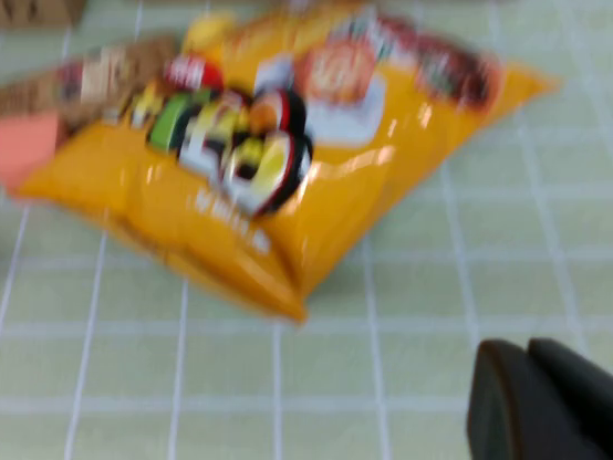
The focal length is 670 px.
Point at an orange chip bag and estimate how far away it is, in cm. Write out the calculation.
Location: (252, 164)
Opposite edges: (201, 46), (369, 227)
Apparent span = sqrt((369 - 201)^2 + (227 - 46)^2) = 247 px
Physical span ≈ 12.7 cm
Distance from the camera = focal length * physical span / apparent span = 670 * 12.7 / 247 = 34.4 cm
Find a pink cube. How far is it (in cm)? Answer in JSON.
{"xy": [27, 139], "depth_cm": 37.4}
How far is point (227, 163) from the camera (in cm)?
31.2
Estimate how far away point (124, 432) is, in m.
0.318
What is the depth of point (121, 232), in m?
0.323
